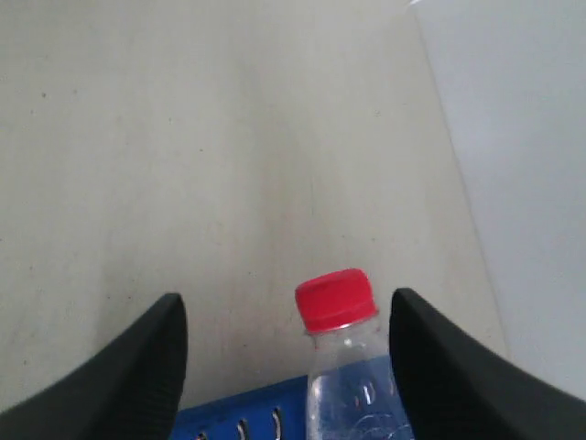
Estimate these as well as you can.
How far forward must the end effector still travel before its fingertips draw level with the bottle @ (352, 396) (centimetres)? 2.4 centimetres.
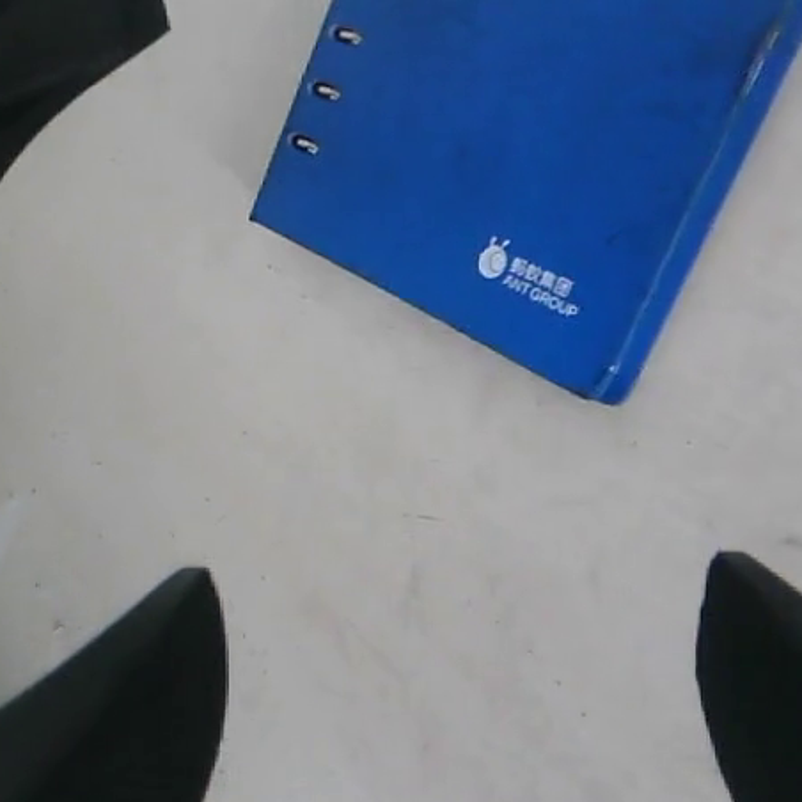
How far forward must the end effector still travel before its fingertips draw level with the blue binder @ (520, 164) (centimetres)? 14.4 centimetres.
